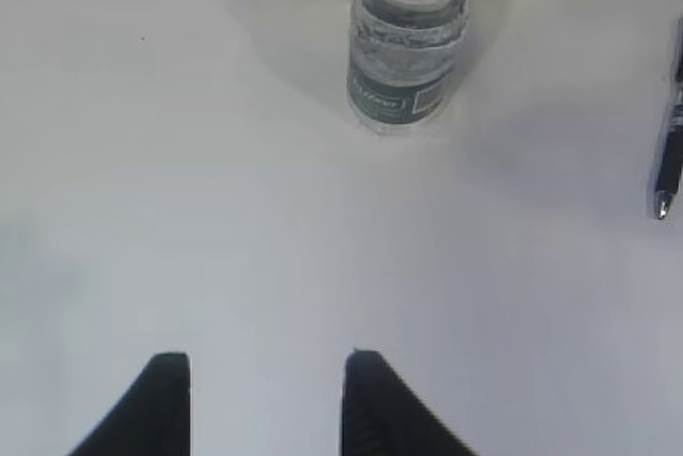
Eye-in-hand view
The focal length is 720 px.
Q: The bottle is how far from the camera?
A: 330 mm
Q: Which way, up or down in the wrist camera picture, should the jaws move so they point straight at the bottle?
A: up
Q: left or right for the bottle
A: right
